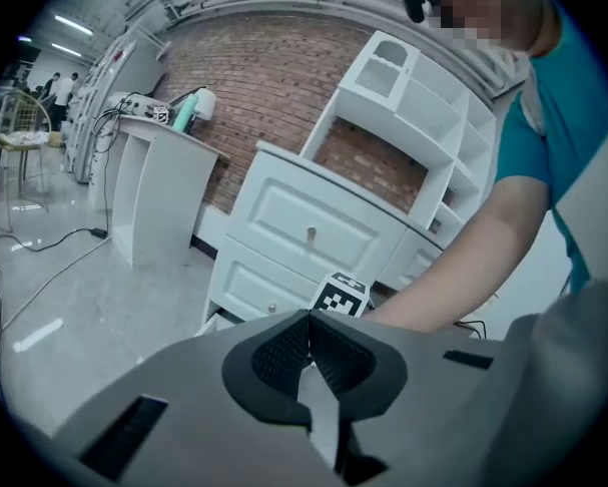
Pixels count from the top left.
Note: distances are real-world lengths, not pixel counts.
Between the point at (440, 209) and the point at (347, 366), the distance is 0.944 meters.
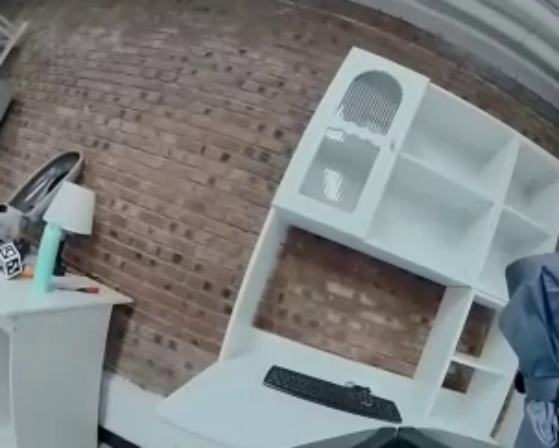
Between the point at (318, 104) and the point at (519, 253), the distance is 1.100 meters.
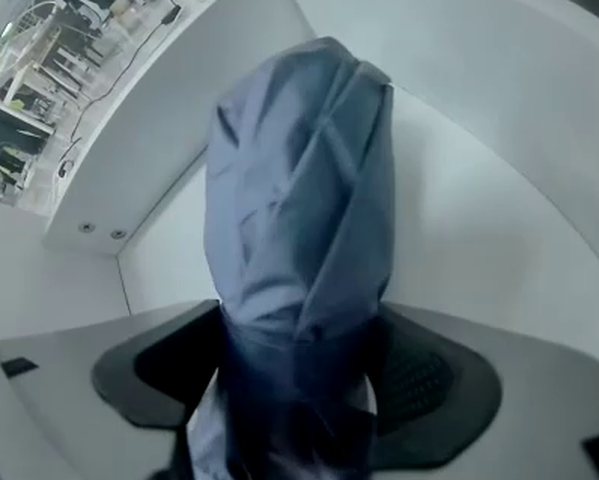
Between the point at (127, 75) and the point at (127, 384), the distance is 1.114 meters.
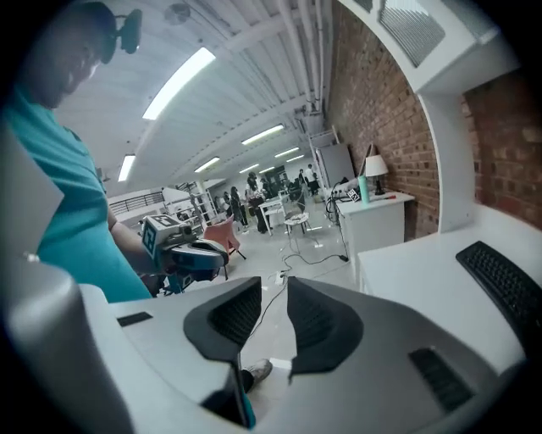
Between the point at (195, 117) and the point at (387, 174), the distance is 3.145 meters.
